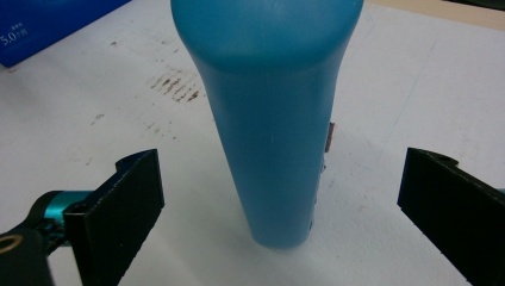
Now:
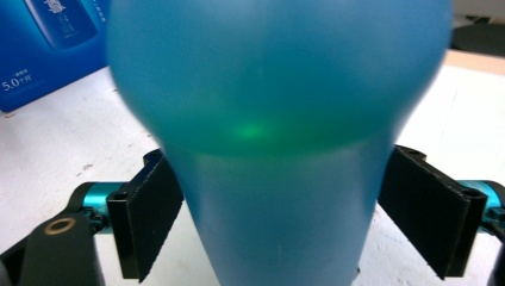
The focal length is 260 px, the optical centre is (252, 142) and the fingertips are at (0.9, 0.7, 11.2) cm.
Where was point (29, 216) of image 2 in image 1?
[56, 158]
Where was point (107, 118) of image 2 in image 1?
[110, 71]
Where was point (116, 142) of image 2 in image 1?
[122, 94]
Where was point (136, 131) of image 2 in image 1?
[139, 83]
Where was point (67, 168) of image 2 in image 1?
[81, 118]
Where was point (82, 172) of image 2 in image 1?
[96, 121]
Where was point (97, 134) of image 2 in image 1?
[103, 86]
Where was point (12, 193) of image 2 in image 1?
[36, 141]
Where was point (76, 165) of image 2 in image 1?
[89, 114]
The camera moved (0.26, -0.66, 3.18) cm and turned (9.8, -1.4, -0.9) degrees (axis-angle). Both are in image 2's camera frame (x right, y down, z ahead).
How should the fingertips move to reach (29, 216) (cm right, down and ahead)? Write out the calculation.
Same point in image 1: (56, 158)
Lens distortion: small
Without the rotation = (56, 158) rotated by (-9.8, 1.4, 0.9) degrees = (61, 200)
Shift in x = 61 - 29 = 32 px
Pixels from centre = 61 - 252 = -191 px
Depth = (focal length × move right - pixels from centre × move ahead) / shift = (260 × 0.26 - (-191) × 3.18) / 32 = (67.6 - (-607.38)) / 32 = 674.98 / 32 = 21.1 cm
Right of the camera ≈ -18.3 cm
Down from the camera ≈ 6.0 cm
Offset = (right, down, depth) - fingertips = (-18.3, 6.0, 21.1) - (0.9, 0.7, 11.2) = (-19.2, 5.3, 9.9) cm
Between the fingers? no
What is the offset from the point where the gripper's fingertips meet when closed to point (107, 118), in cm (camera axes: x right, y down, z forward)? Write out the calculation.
Same point in image 1: (110, 71)
Lens distortion: small
Without the rotation = (110, 71) rotated by (-9.8, 1.4, 0.9) degrees = (123, 116)
Shift in x = 123 - 107 = 16 px
Pixels from centre = 123 - 252 = -129 px
Depth = (focal length × move right - pixels from centre × move ahead) / shift = (260 × 0.26 - (-129) × 3.18) / 16 = (67.6 - (-410.22)) / 16 = 477.82 / 16 = 29.9 cm
Right of the camera = (x - centre x) × depth / focal length = (107 - 252) × 29.9 / 260 = -16.7 cm
Down from the camera = (y - centre y) × depth / focal length = (118 - 142) × 29.9 / 260 = -2.8 cm
Offset = (right, down, depth) - fingertips = (-16.7, -2.8, 29.9) - (0.9, 0.7, 11.2) = (-17.6, -3.5, 18.7) cm
Between the fingers? no
